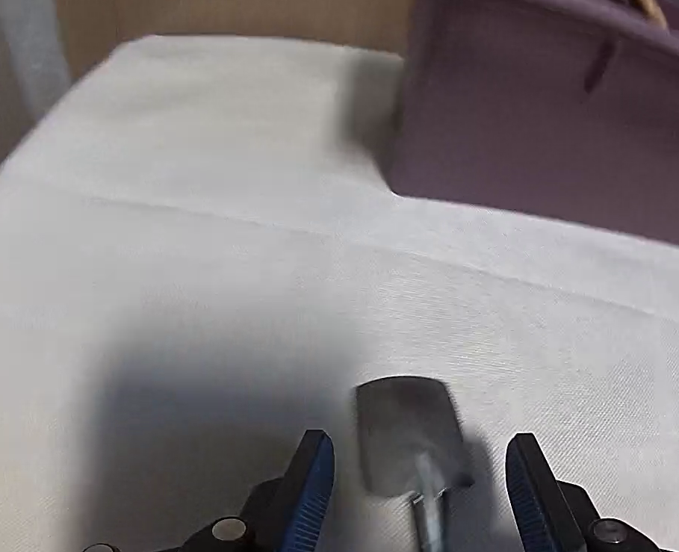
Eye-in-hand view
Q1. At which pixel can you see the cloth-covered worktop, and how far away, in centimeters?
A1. 192,264, 16.2 centimeters

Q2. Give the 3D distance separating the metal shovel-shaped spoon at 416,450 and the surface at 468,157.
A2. ~10.8 centimeters

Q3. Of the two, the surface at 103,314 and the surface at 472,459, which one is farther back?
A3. The surface at 103,314

